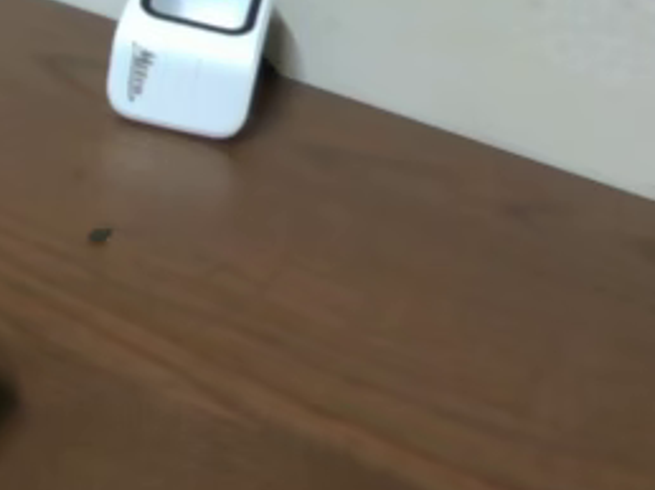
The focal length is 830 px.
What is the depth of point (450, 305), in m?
0.421
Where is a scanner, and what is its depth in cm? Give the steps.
Location: (194, 39)
Endpoints: (119, 21), (264, 55)
Apparent size = √((264 − 119)² + (55 − 21)²) = 149 px
True size ≈ 8.5 cm
Depth = focal length × true size ÷ apparent size = 830 × 8.5 ÷ 149 = 47.3 cm
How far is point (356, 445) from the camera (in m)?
0.326
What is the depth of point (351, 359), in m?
0.368
